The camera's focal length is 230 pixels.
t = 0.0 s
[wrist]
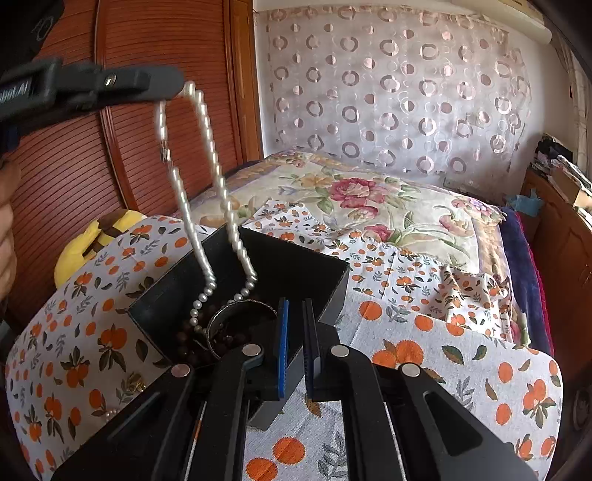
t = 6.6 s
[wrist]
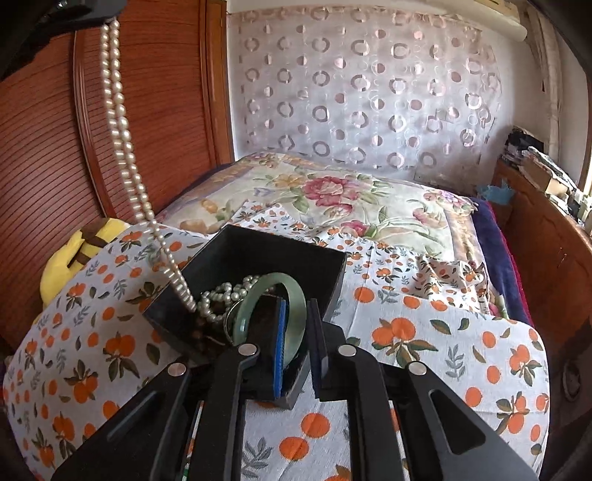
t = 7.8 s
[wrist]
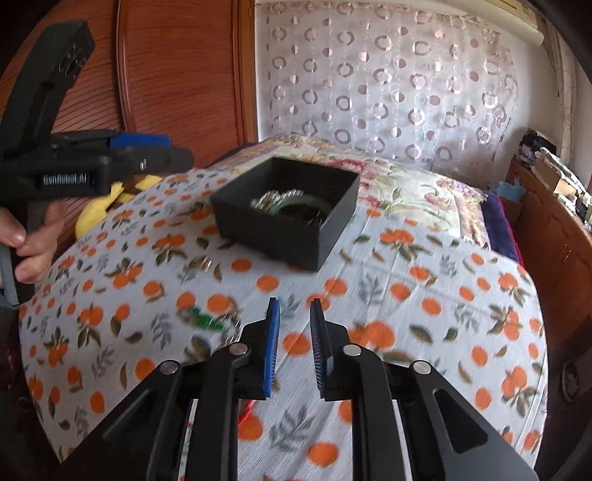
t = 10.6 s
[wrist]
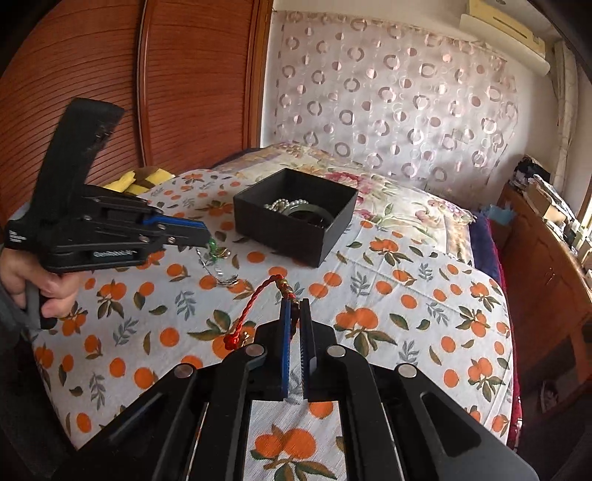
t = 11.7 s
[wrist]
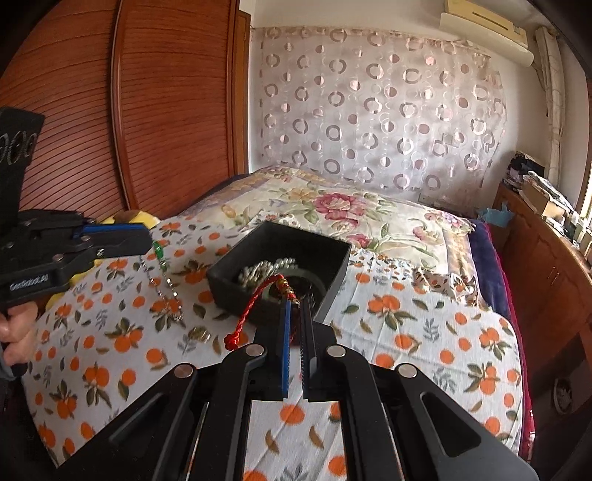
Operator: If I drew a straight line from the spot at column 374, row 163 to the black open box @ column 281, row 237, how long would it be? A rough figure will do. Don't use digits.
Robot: one hundred eighty-four centimetres
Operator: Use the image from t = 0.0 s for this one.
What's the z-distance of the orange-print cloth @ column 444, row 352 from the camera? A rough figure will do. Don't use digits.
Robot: fifteen centimetres
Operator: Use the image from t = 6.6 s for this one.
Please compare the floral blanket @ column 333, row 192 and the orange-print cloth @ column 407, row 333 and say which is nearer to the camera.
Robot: the orange-print cloth
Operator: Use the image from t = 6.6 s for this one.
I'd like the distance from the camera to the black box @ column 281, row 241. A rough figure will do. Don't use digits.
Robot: twenty-one centimetres
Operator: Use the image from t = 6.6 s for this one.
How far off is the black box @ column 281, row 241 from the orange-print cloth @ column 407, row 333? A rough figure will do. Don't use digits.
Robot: fifteen centimetres
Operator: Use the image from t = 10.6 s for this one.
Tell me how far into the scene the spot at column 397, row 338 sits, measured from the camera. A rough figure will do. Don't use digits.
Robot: twenty centimetres
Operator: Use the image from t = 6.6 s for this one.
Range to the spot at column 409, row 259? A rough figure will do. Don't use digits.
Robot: sixty-four centimetres
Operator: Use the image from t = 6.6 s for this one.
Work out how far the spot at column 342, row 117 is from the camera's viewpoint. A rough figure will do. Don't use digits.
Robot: one hundred sixty-three centimetres
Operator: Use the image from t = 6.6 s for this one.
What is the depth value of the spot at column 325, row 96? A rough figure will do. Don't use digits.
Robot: one hundred fifty-six centimetres
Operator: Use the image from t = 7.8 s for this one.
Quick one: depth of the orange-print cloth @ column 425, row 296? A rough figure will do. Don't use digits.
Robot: nineteen centimetres
